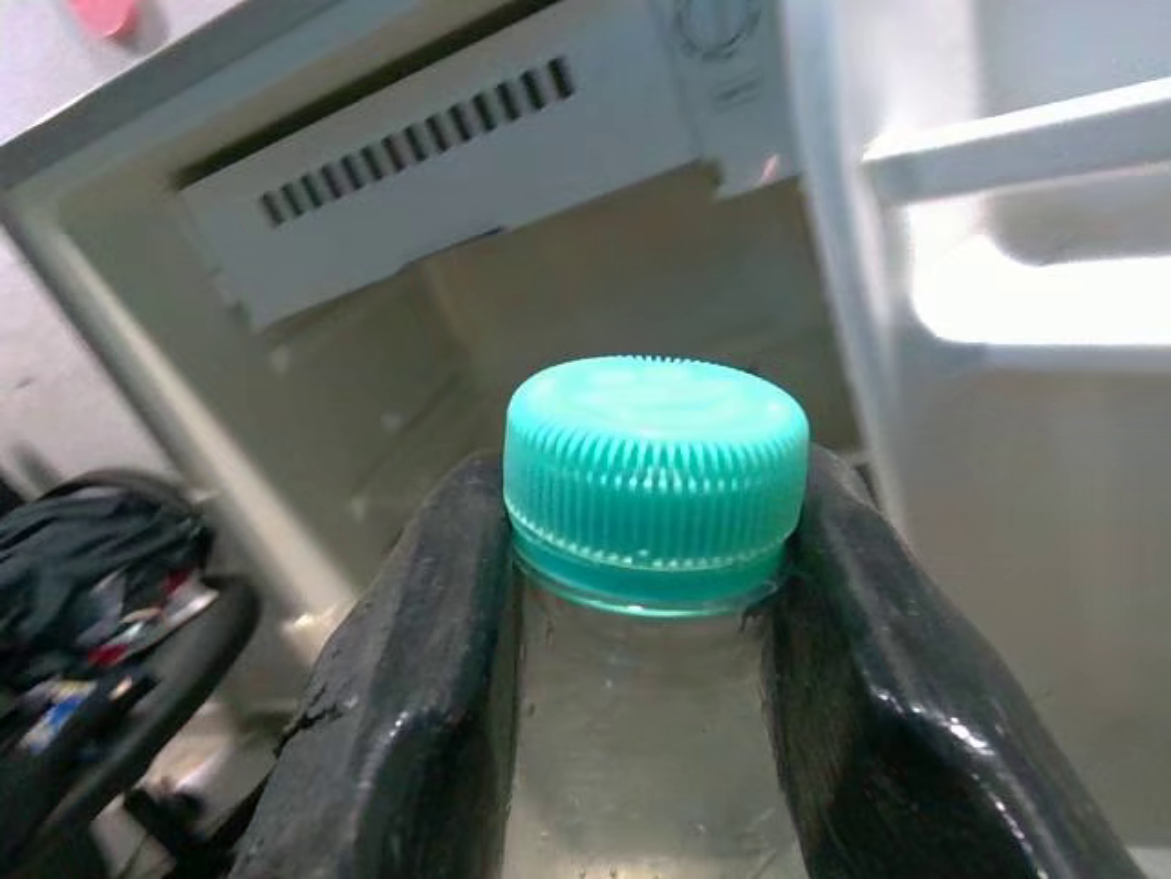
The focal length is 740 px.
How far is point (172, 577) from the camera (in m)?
1.033
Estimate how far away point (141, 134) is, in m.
0.401
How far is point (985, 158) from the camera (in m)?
0.154
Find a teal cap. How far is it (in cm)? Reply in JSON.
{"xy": [655, 469], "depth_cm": 6.4}
